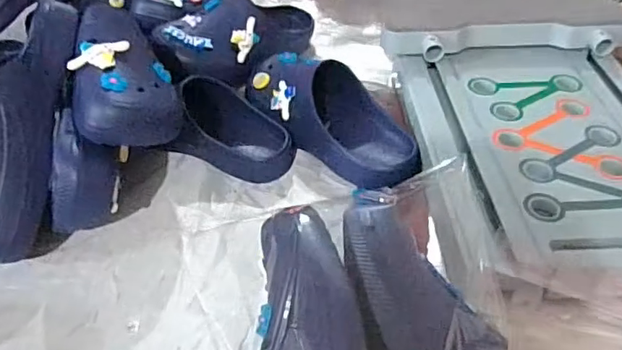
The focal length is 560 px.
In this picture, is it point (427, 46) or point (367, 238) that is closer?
point (367, 238)

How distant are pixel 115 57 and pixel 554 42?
568 mm

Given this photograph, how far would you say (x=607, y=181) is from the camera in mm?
588

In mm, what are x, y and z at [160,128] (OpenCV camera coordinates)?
(-160, -50, 595)

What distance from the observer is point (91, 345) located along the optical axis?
1.754ft

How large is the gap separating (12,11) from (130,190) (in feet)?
1.357

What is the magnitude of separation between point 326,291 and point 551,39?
21.08 inches

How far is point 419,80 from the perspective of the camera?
0.730 meters

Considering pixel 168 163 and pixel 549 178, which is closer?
pixel 549 178

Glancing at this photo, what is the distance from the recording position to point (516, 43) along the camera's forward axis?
761 millimetres

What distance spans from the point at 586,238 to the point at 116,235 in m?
0.493

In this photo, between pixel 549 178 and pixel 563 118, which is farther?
pixel 563 118

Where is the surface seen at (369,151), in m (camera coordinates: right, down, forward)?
(0.073, -0.029, 0.687)

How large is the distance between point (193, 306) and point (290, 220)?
6.52 inches

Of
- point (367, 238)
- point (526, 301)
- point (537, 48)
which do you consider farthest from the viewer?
point (537, 48)

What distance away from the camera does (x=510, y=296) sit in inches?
21.26

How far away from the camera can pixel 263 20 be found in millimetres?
829

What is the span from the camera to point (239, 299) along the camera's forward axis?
56.3cm

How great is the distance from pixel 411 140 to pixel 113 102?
13.48 inches

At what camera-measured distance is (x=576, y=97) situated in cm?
69.8

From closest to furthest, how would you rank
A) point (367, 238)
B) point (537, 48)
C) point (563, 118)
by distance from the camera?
1. point (367, 238)
2. point (563, 118)
3. point (537, 48)

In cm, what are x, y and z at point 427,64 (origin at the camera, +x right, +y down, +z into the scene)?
(15.6, -14.8, 74.8)

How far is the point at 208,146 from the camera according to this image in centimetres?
69.9
